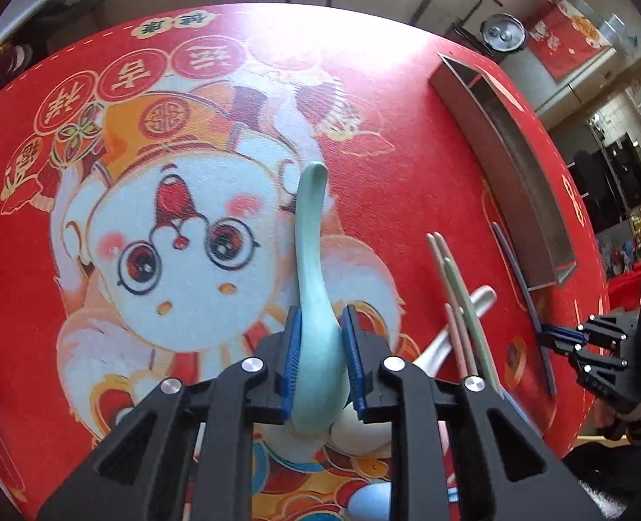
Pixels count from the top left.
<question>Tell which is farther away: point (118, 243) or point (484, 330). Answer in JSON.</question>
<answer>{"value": "point (484, 330)"}</answer>
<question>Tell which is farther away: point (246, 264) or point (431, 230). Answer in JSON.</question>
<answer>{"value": "point (431, 230)"}</answer>
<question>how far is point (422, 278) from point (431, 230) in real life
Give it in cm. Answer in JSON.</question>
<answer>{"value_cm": 4.0}</answer>
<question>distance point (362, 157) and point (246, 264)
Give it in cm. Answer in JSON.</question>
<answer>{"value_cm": 11.3}</answer>
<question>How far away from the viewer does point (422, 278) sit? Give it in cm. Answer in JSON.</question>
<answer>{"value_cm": 17.0}</answer>
